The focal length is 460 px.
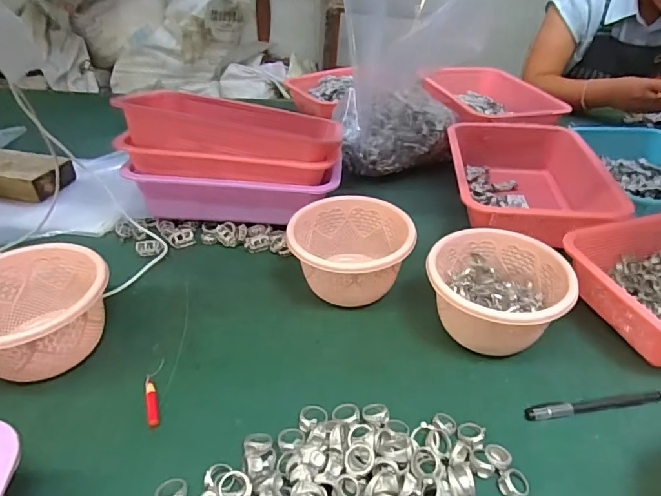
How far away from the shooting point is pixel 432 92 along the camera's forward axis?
2.970 ft

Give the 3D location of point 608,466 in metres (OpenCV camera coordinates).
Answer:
(0.242, 0.190, 0.388)

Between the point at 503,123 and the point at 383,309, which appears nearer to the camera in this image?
the point at 383,309

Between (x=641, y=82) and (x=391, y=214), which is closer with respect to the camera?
(x=391, y=214)

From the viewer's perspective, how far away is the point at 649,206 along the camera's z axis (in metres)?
0.637

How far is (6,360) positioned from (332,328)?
314 mm

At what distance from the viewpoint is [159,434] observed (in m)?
0.428

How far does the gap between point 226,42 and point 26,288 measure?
1665mm

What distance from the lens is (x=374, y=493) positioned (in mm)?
351

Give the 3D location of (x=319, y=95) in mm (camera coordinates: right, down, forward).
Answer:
(-24, -344, 1043)

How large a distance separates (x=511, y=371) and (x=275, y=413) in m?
0.247

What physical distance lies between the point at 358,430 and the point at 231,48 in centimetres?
189.0

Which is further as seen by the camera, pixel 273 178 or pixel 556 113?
pixel 556 113

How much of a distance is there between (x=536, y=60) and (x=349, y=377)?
3.328 ft

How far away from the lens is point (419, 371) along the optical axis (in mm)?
479

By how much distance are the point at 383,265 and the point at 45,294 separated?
0.385 meters

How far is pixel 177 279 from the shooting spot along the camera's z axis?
612 mm

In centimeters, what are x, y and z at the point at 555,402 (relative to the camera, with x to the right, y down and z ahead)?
(22.0, 15.1, 44.0)

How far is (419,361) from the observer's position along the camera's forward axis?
0.489 metres

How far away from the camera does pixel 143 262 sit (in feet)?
2.087

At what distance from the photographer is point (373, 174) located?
0.819 metres

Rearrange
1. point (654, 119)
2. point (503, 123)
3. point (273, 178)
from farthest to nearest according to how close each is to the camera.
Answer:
point (654, 119), point (503, 123), point (273, 178)

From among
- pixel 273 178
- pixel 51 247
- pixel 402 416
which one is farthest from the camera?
pixel 273 178
